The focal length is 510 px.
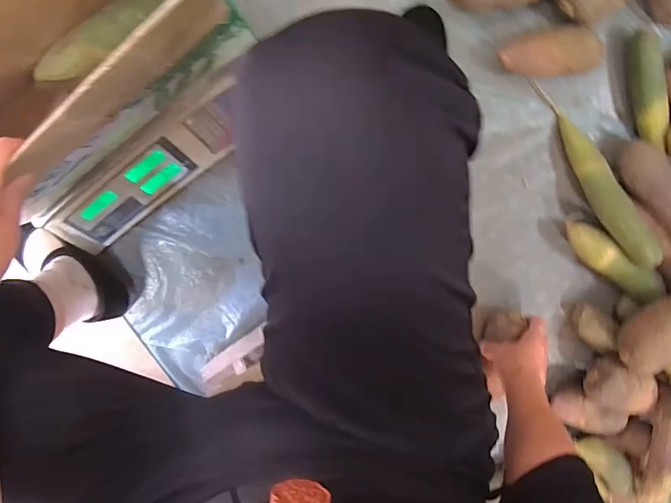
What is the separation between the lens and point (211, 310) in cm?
69.5

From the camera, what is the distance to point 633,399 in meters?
0.64

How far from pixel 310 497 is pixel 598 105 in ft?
2.13

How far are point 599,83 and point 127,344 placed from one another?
82.3cm

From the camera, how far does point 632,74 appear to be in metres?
0.59

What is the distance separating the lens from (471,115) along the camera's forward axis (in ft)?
0.76

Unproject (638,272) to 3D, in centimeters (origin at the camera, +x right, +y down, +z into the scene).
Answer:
(42.0, 1.7, 60.3)

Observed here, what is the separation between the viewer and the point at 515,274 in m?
0.69

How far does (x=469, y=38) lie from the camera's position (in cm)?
60.2

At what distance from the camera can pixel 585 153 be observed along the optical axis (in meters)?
0.61

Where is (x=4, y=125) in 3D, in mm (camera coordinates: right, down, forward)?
(-402, -169, 514)

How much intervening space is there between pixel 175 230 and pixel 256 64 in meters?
0.47

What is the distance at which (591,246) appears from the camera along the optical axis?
0.63 m

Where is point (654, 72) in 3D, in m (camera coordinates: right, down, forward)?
(0.452, -0.259, 0.571)

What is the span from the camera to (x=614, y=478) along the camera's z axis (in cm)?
67.2
